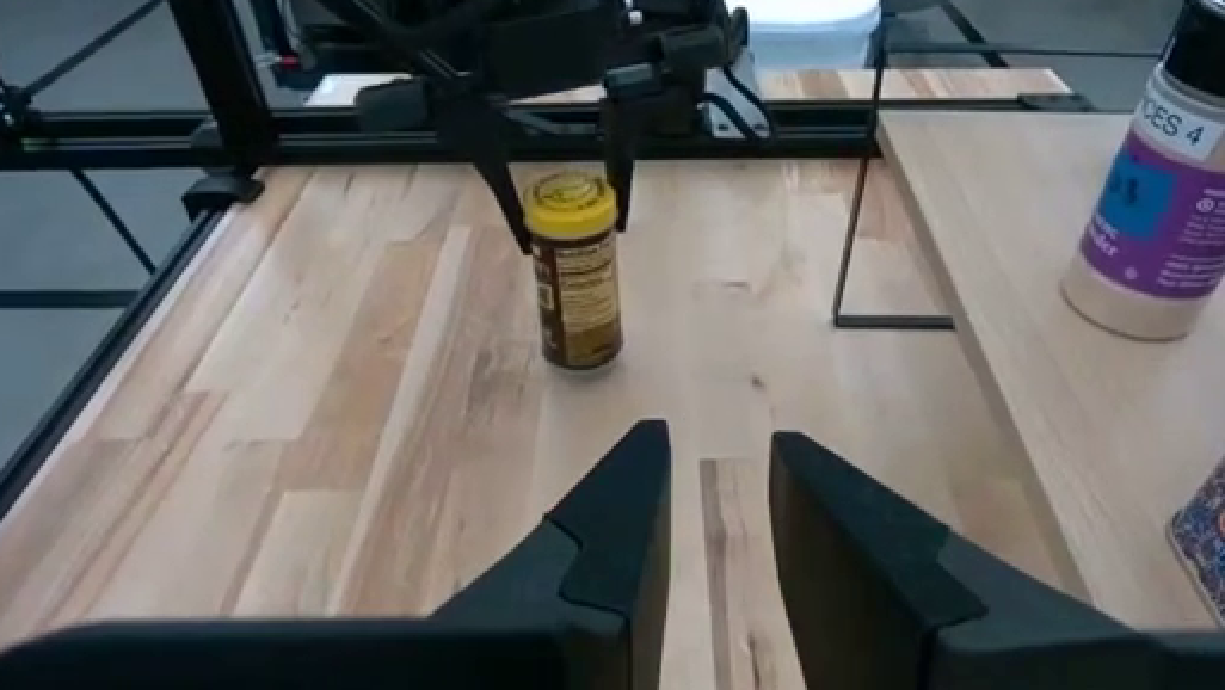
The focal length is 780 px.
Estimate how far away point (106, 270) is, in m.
1.935
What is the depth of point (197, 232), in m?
0.594
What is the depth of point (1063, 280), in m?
0.300
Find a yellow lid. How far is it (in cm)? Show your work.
Pixel: (569, 201)
Opposite edges: (524, 205), (614, 205)
Size in the image = 614 - 524 = 90 px
True size ≈ 4.7 cm
Distance from the camera = focal length × true size / size in the image = 780 × 4.7 / 90 = 40.7 cm
